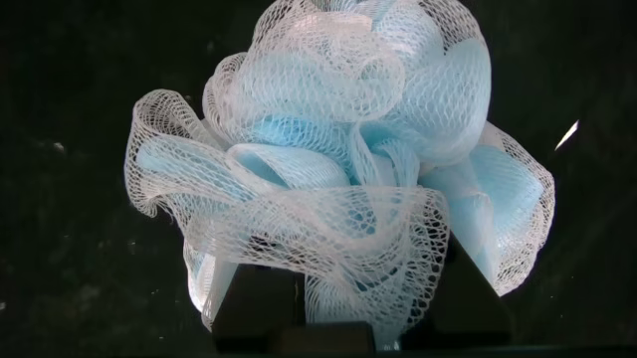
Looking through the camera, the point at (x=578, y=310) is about 210 millimetres away.
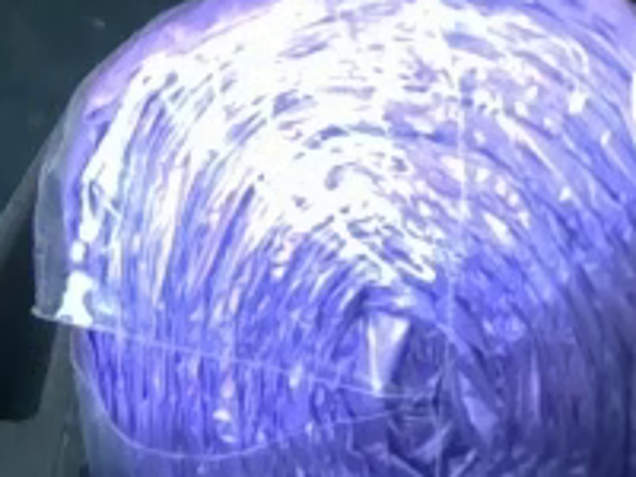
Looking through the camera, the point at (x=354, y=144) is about 81 millimetres away.
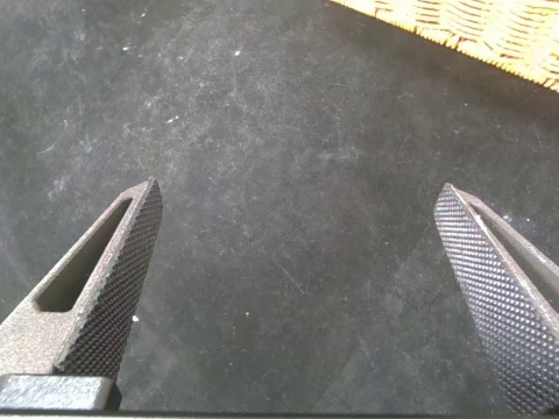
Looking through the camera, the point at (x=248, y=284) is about 239 millimetres away.
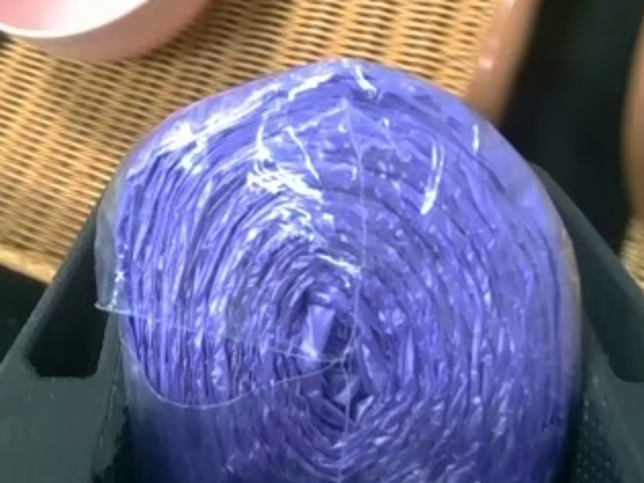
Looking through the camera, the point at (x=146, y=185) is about 84 millimetres away.
